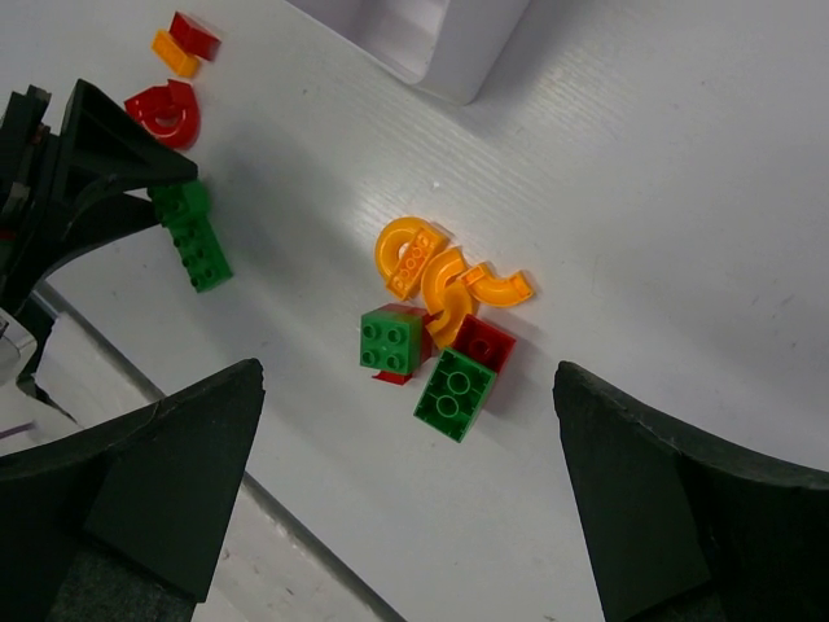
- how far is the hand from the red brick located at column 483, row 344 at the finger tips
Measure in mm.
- The red brick located at column 483, row 344 is located 151 mm from the end effector's fingertips.
